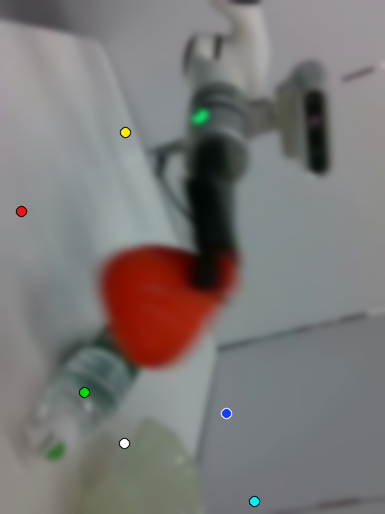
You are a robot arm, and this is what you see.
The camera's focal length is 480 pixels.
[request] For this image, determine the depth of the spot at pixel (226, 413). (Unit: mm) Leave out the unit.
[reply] 763
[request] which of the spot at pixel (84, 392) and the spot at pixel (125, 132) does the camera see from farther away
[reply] spot at pixel (125, 132)
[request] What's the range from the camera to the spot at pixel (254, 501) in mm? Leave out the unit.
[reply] 585
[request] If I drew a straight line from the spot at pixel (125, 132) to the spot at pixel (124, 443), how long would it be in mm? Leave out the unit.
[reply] 478
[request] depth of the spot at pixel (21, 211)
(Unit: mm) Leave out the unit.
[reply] 450
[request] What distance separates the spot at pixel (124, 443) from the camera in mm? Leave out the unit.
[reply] 515
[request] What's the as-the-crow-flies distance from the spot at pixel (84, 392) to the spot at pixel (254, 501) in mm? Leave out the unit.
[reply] 313
